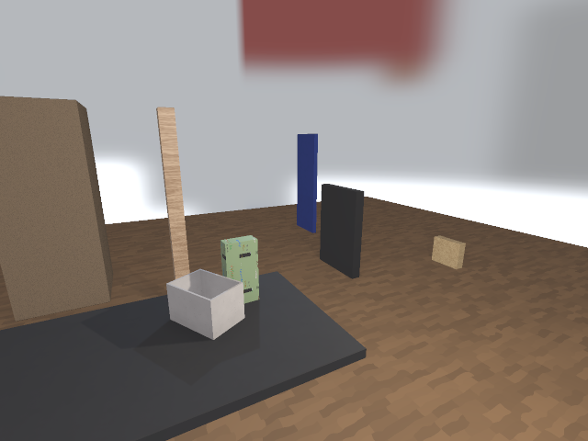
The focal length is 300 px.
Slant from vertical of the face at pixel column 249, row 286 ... 0 deg
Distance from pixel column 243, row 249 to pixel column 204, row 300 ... 20.1 cm
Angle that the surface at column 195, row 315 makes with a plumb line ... 0 deg
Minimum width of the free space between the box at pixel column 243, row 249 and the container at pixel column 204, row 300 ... 1.4 cm
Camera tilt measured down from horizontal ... 15 deg
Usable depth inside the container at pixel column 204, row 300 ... 10.6 cm
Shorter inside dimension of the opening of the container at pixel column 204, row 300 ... 10.9 cm
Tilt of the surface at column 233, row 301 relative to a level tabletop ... 90 deg
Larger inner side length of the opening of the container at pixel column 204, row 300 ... 16.4 cm
